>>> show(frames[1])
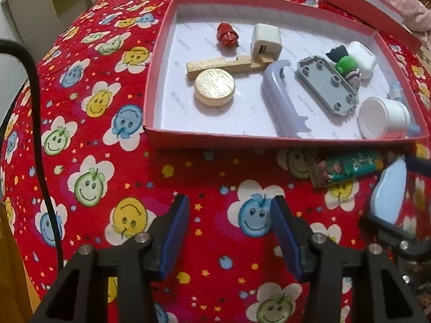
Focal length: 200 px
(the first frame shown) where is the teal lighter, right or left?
right

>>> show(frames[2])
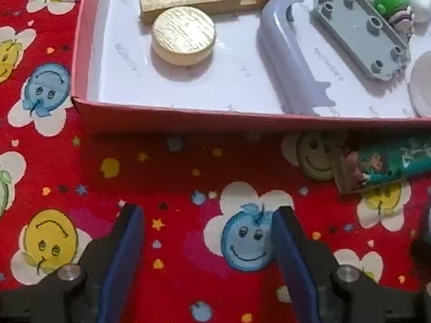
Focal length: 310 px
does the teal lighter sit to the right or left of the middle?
right

